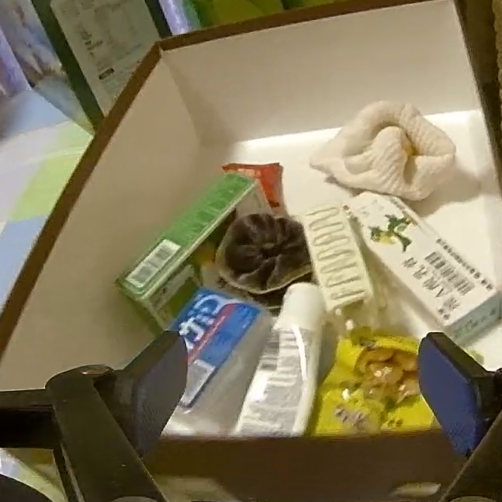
Input: Imagine arms parked at each side of the frame. Which arm, right or left, would need to stretch less to reach the white cloth seen at column 388, row 149?
Output: Right.
Input: If the image were rotated a full 360 degrees, which side would the white cloth seen at column 388, row 149 be on, right or left?
Output: Right.
